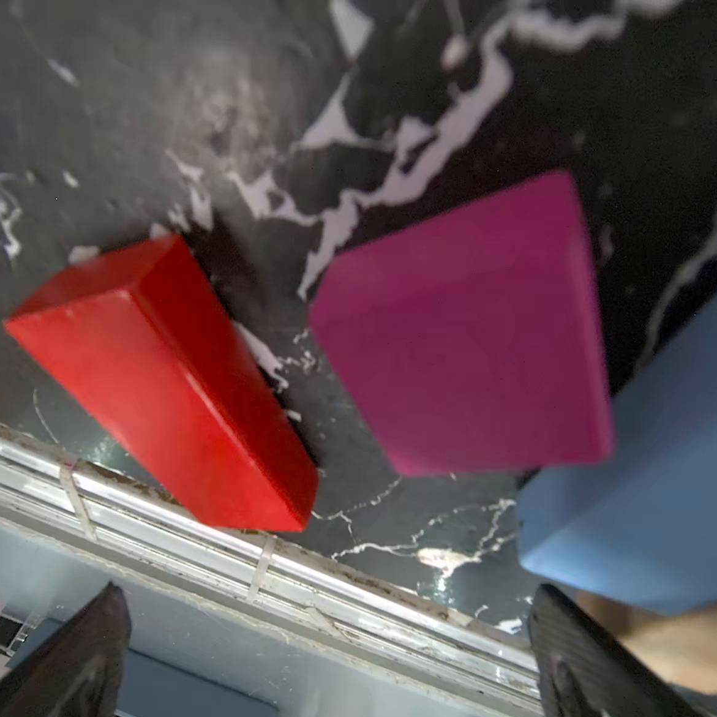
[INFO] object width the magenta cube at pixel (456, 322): 1.2 inches
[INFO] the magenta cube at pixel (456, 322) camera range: 1.7 inches
